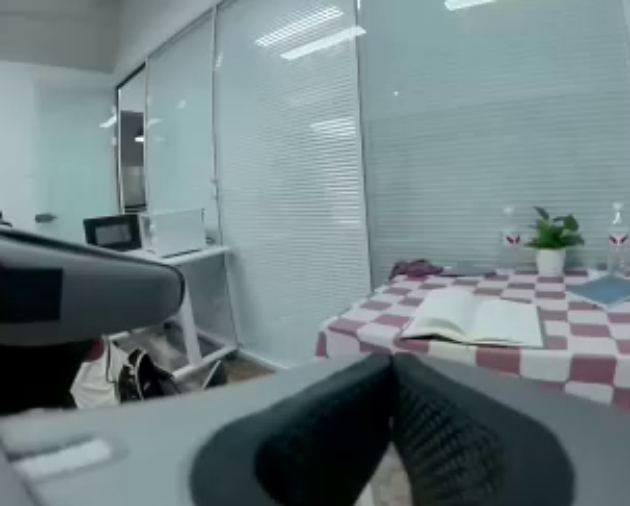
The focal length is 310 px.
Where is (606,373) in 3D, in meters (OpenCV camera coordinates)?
(0.488, 0.239, 0.397)

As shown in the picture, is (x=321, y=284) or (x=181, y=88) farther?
(x=181, y=88)

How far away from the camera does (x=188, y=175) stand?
2.258m

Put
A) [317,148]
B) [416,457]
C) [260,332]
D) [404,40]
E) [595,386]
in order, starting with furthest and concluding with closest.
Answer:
[260,332]
[317,148]
[404,40]
[595,386]
[416,457]

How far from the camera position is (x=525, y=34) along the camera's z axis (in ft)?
2.532

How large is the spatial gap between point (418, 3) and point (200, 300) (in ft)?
7.802

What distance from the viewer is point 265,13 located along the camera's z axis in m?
1.534

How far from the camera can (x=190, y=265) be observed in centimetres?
244.6

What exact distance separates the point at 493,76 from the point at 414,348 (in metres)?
0.970

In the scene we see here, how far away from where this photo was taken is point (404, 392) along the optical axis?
4.00 inches

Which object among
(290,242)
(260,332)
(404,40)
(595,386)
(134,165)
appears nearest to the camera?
(595,386)

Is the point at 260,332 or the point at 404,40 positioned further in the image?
the point at 260,332

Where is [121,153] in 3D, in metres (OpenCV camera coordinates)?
(-2.219, -1.031, 3.320)

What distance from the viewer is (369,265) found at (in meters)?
1.398

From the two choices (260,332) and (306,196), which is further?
(260,332)

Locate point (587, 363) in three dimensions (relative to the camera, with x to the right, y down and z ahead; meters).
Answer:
(0.460, 0.218, 0.419)

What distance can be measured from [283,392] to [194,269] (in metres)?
2.499

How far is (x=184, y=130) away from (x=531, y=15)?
7.466ft

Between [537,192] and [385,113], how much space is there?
0.688 metres

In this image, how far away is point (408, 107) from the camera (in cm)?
112.8

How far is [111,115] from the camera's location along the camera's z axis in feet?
10.315

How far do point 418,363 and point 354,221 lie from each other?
4.321 ft

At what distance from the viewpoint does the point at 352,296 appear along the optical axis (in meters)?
1.499
